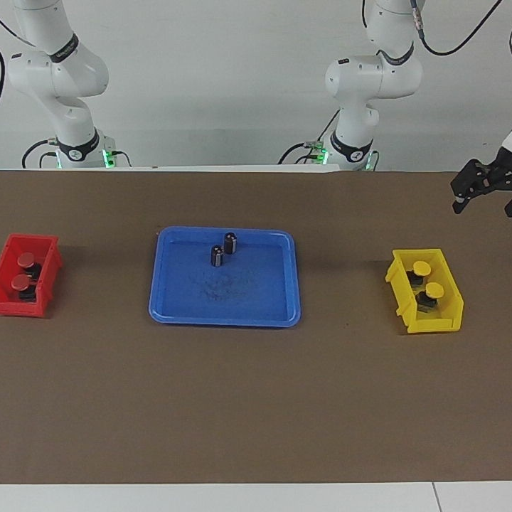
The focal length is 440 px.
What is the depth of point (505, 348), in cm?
94.6
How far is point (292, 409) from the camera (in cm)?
86.1
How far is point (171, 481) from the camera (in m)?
0.78
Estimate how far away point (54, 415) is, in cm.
84.6
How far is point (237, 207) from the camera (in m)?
1.17
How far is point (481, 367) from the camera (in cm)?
92.0
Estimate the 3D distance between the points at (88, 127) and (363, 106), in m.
0.77
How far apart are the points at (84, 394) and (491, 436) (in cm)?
79.6
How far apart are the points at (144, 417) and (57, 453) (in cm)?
16.7
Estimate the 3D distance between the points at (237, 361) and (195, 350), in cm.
9.3
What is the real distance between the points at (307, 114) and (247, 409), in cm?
138.3
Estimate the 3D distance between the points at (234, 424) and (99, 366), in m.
0.30
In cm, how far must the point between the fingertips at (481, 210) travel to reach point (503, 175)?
9.6
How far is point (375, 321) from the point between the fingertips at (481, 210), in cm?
33.2
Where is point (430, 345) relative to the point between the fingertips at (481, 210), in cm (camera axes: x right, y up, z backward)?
0.7, -27.2, -19.1
